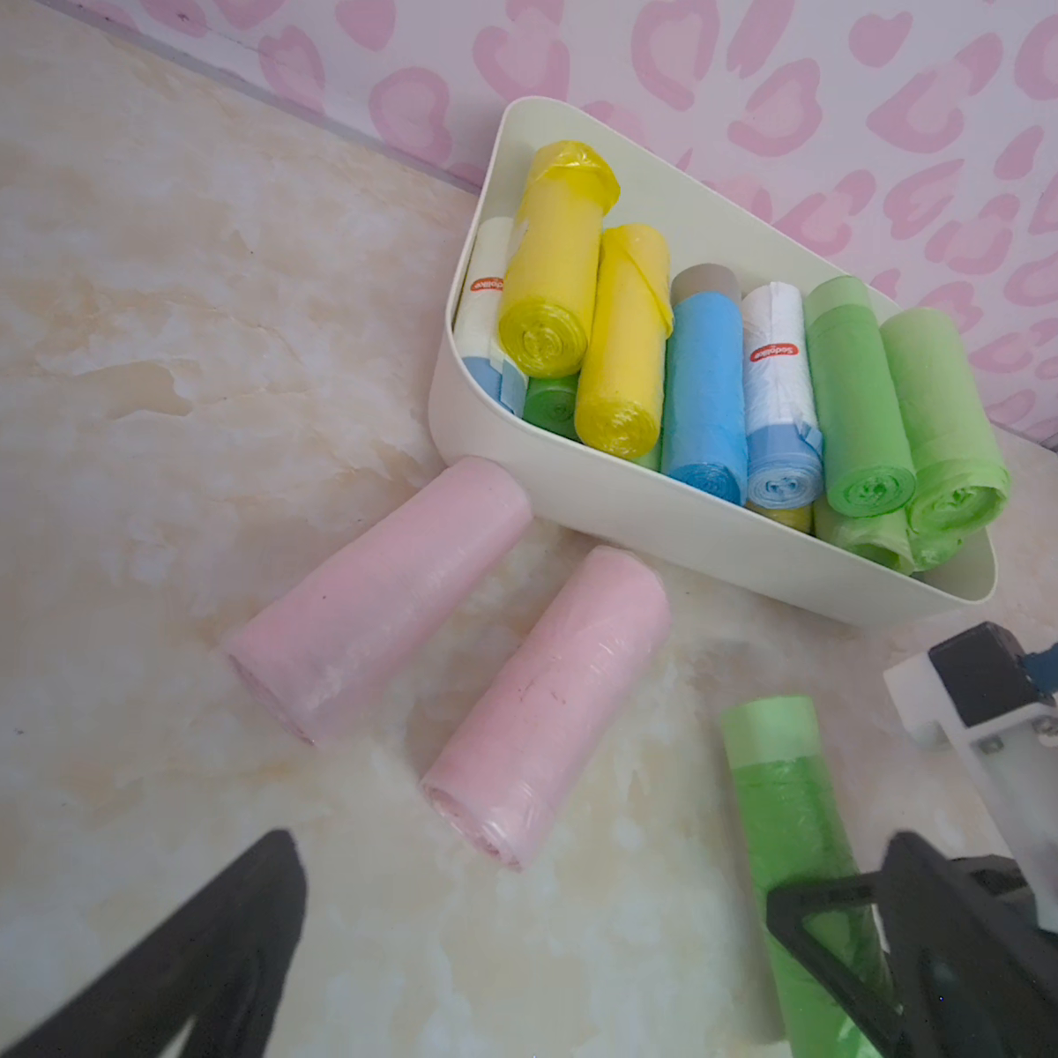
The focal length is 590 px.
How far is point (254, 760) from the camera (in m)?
0.224
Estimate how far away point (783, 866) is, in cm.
25.2
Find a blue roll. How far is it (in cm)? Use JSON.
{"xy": [705, 450], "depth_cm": 28.9}
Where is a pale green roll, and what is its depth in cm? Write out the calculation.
Location: (957, 504)
Opposite edges: (930, 309), (965, 535)
Apparent span = sqrt((965 - 930)^2 + (535 - 309)^2) = 229 px
Actual span: about 13.5 cm
Distance = focal length * actual span / apparent span = 590 * 13.5 / 229 = 34.8 cm
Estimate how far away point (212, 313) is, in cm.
29.3
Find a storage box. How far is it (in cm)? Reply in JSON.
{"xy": [605, 497], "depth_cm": 28.7}
